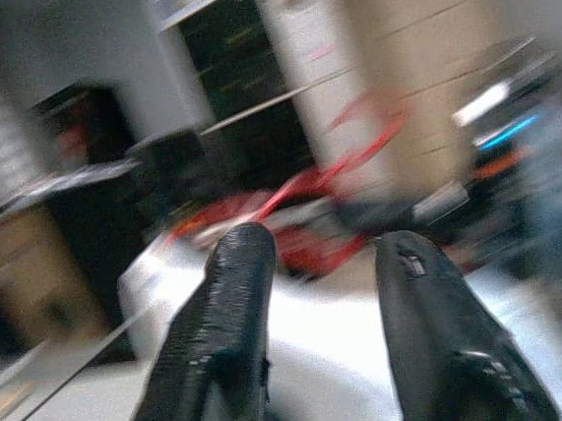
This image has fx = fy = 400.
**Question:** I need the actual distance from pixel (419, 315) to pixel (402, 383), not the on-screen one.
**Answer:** about 20 millimeters

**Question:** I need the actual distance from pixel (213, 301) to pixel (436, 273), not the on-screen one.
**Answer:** about 41 millimeters

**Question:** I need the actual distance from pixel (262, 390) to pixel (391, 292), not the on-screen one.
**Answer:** about 33 millimeters

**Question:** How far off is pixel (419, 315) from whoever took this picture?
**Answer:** about 68 millimeters

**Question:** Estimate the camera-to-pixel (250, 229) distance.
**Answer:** about 92 millimeters

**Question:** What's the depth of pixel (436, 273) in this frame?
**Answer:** about 74 millimeters

